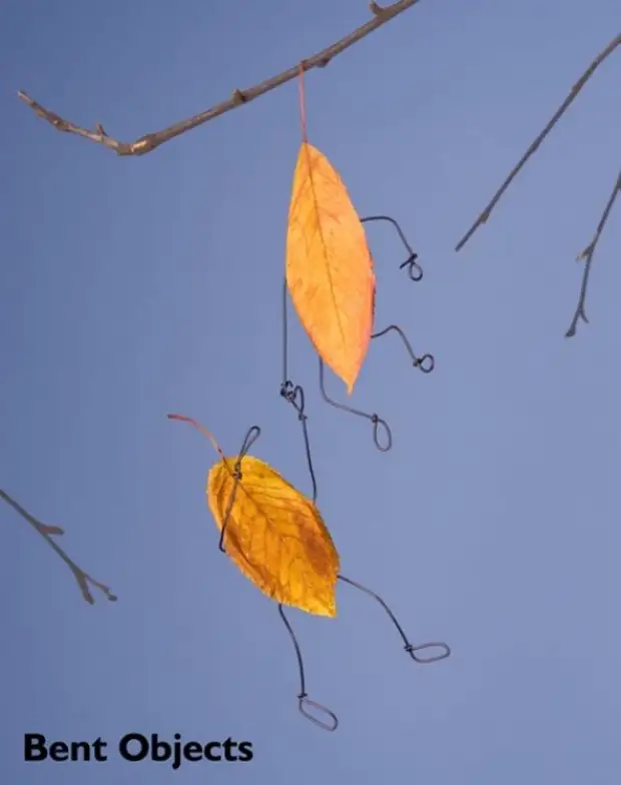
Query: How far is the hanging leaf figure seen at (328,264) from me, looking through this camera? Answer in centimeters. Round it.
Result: 55 centimeters.
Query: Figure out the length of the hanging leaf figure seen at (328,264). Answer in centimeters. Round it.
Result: I make the hanging leaf figure seen at (328,264) about 10 centimeters.
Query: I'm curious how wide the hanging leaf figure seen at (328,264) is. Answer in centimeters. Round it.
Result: Around 3 centimeters across.
